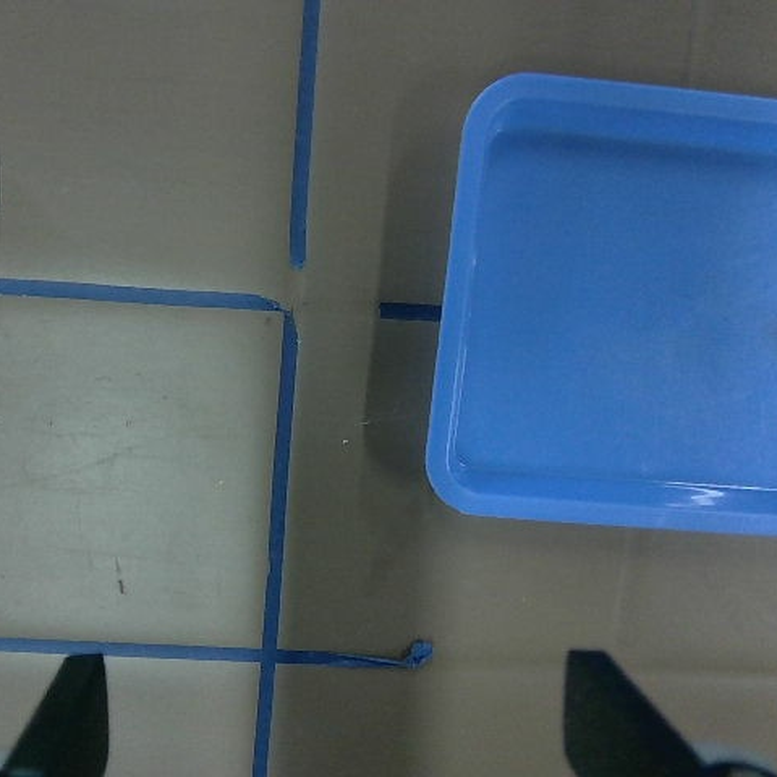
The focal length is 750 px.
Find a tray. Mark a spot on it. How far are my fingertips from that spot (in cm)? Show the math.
Where the fingertips would meet: at (339, 660), depth ~ 16.0 cm
Tray: at (617, 365), depth ~ 48.8 cm
Ahead = object depth - fingertip depth = 48.8 - 16.0 = 32.8 cm
Right of the fingertips ~ 20.6 cm
Down from the fingertips ~ -7.3 cm
Distance = sqrt(ahead**2 + right**2 + down**2) = sqrt(32.8**2 + 20.6**2 + (-7.3)**2) = 39.4 cm
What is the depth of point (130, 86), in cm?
46.3
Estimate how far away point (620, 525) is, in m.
0.473
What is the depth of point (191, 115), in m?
0.466
